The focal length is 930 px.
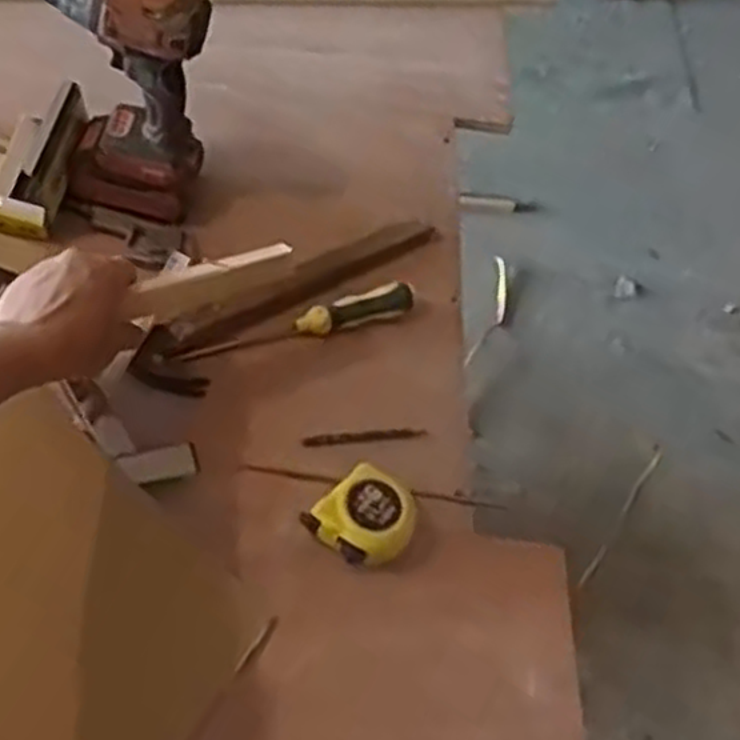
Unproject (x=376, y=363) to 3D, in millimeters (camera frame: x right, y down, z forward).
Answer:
(4, -7, 821)

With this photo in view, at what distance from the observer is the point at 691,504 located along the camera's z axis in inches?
66.72

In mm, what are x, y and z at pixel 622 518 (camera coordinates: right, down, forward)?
(411, 241, 1636)

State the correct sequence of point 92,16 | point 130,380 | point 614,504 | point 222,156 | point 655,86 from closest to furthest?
point 92,16 → point 130,380 → point 222,156 → point 614,504 → point 655,86

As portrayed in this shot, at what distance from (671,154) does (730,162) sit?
131mm

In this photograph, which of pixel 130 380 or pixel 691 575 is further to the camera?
pixel 691 575

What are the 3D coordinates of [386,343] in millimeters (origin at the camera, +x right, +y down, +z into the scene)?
(12, -24, 831)

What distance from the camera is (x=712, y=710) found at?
5.044 ft

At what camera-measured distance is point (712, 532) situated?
1.683m

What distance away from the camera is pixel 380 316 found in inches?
32.99

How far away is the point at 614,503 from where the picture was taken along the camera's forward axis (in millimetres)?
1666

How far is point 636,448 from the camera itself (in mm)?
1725

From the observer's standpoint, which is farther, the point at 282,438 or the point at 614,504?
the point at 614,504

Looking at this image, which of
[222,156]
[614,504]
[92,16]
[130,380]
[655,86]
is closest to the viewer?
[92,16]

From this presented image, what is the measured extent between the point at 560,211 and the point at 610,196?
0.421 feet

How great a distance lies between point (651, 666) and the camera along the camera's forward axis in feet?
5.120

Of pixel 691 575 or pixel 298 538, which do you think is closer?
pixel 298 538

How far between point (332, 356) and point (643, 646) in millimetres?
992

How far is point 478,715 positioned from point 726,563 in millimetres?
1078

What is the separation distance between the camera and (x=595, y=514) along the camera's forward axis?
1.602m

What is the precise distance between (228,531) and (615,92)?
1764 mm

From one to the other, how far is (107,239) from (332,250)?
21.0 centimetres

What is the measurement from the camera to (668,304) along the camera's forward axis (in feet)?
6.254
